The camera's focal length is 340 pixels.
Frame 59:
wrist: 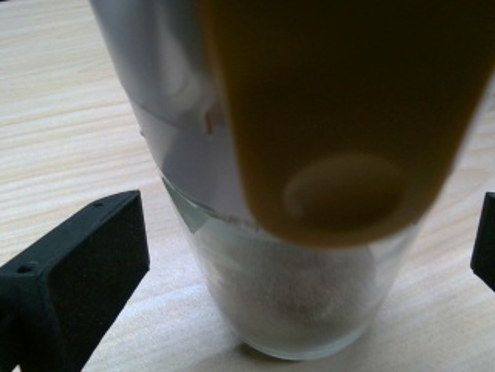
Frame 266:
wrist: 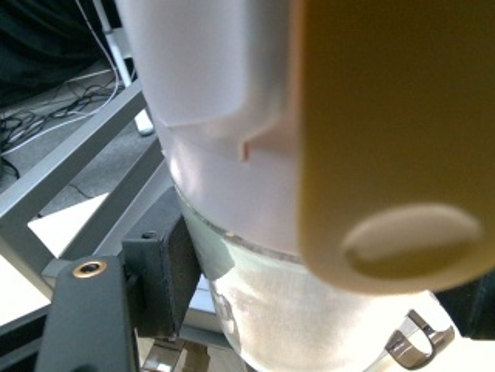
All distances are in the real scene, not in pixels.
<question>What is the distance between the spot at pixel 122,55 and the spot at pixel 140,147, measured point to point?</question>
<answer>46.6 centimeters</answer>
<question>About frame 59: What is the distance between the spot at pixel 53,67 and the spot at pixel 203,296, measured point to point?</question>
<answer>22.7 centimeters</answer>
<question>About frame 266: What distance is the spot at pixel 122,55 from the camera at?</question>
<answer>166.0 centimeters</answer>
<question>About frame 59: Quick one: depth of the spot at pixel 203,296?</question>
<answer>14.2 centimeters</answer>
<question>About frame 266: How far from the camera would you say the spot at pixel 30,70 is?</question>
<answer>181.0 centimeters</answer>
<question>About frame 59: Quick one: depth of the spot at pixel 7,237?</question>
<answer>16.2 centimeters</answer>
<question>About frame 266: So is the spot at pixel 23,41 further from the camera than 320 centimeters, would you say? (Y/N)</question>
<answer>N</answer>
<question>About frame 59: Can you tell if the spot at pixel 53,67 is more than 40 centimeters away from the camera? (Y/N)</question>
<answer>N</answer>
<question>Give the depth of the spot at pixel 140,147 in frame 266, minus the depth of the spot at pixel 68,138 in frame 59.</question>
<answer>139.0 centimeters</answer>
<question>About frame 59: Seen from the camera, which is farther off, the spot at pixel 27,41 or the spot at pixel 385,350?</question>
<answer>the spot at pixel 27,41</answer>
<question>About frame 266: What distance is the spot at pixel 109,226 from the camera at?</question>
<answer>20.6 centimeters</answer>
